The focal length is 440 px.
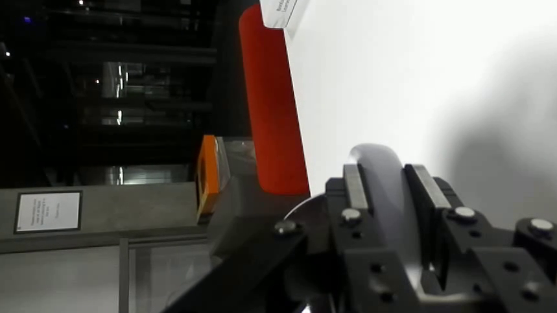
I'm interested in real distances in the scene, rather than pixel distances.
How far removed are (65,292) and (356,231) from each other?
2.75 m

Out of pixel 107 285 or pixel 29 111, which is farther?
pixel 29 111

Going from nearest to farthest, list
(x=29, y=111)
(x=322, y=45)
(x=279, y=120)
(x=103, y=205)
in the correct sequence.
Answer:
(x=322, y=45), (x=279, y=120), (x=103, y=205), (x=29, y=111)

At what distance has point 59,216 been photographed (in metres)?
2.43

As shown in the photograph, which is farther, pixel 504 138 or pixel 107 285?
pixel 107 285

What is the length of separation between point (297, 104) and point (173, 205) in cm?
206.2

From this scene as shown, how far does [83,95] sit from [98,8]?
4.215ft

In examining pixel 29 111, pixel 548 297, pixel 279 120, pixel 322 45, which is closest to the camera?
pixel 548 297

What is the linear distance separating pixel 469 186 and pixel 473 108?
0.192 ft

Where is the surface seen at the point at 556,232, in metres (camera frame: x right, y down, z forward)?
(0.073, 0.020, 0.114)

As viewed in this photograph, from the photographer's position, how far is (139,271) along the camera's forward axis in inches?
102.82

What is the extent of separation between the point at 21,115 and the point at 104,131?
961 mm

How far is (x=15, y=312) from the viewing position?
2413 mm

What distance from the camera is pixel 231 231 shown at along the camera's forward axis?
174.2 centimetres

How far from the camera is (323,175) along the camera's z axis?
0.60 m

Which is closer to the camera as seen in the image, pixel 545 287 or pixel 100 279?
pixel 545 287

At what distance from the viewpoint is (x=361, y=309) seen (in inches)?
3.22

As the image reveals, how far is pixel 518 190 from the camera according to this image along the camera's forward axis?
0.29 m

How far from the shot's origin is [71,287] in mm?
2513

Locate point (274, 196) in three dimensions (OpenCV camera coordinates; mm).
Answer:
(-12, 145, 1646)

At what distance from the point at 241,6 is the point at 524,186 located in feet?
13.68

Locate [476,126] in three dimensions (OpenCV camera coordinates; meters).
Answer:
(0.147, -0.023, 0.322)

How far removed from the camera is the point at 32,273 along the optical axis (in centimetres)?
249.8
